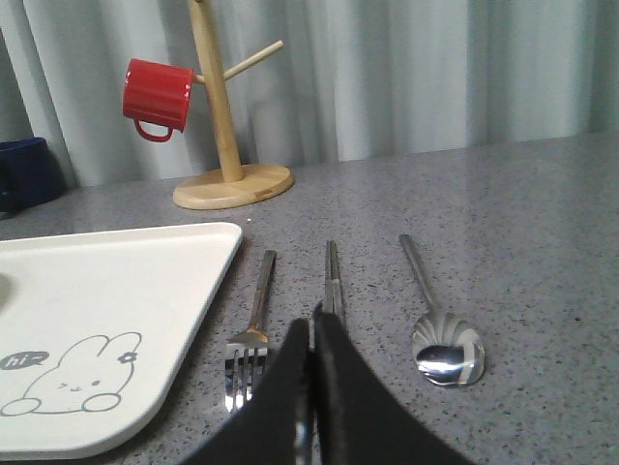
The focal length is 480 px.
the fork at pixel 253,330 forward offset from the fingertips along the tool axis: 14.3 cm
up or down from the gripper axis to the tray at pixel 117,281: down
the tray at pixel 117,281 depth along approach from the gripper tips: 25.1 cm
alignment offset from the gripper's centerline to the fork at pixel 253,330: left 3.5 cm, then down 8.9 cm
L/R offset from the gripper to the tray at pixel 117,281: left 16.0 cm
